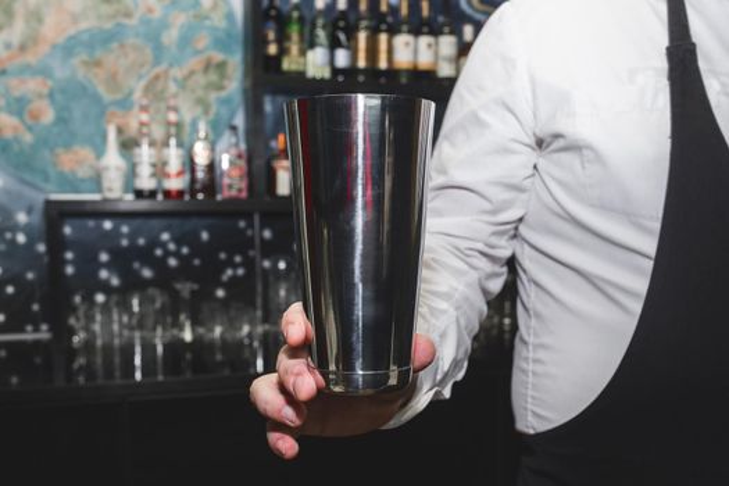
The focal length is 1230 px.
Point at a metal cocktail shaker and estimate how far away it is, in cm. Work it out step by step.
Location: (360, 231)
Opposite edges: (357, 95), (363, 392)
Apparent span = √((363 - 357)² + (392 - 95)²) = 297 px
True span ≈ 17.3 cm
Depth = focal length × true span / apparent span = 1230 × 17.3 / 297 = 71.6 cm
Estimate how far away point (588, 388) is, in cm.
97.0
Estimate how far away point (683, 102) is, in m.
0.938
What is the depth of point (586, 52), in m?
0.972
